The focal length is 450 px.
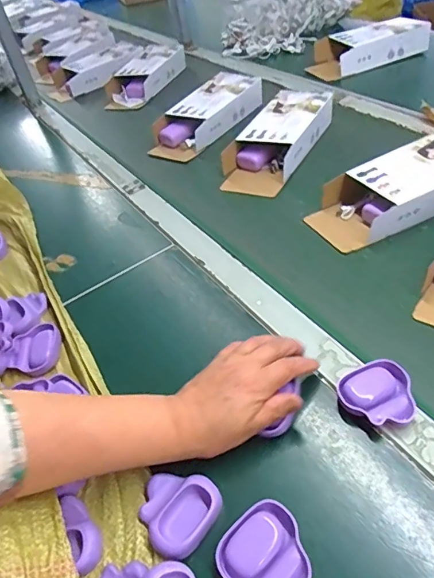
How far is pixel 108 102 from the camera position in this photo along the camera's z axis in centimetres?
102.6

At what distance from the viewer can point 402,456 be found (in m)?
0.370

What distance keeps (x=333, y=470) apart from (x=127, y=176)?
562 millimetres

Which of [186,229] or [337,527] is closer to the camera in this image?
[337,527]

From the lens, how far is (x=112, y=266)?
61.1 centimetres

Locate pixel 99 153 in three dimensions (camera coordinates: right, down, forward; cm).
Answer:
(-21.3, -24.5, 81.8)

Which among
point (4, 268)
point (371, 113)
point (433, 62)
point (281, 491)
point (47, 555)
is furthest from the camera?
point (433, 62)

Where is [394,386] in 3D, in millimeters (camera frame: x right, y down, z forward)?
(157, 86, 402)

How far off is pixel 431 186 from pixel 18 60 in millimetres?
947

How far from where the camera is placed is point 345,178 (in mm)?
586

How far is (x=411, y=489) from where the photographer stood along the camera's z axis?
351 millimetres

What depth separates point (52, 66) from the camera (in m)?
1.137

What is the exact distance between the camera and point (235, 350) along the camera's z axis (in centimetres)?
42.5

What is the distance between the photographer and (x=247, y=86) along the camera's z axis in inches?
32.45

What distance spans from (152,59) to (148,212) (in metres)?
0.523

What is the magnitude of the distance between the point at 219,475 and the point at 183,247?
12.46 inches

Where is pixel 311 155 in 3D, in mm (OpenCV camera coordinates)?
(149, -210, 715)

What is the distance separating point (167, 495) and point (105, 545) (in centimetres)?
6.0

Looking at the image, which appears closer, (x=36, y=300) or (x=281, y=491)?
(x=281, y=491)

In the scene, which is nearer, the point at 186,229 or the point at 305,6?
the point at 186,229

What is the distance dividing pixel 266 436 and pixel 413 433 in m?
0.122

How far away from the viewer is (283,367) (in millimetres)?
401

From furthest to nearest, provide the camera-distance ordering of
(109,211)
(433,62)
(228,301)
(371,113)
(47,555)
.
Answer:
(433,62) > (371,113) > (109,211) > (228,301) > (47,555)
